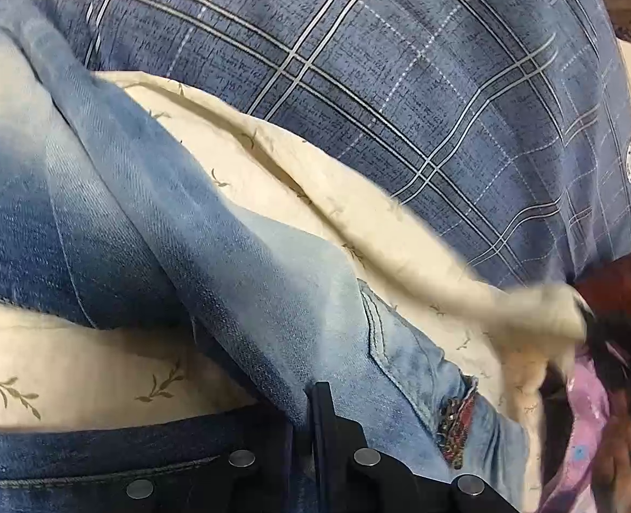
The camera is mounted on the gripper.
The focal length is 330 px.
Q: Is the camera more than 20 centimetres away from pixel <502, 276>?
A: Yes
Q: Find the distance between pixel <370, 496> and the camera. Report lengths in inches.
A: Roughly 2.3 inches from the viewpoint.
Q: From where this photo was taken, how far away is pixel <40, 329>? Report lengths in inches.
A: It's about 3.2 inches away.
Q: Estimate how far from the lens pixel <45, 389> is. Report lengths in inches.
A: That's 2.8 inches.
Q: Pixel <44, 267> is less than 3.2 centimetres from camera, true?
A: No
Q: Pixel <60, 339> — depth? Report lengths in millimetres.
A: Maybe 84 millimetres.
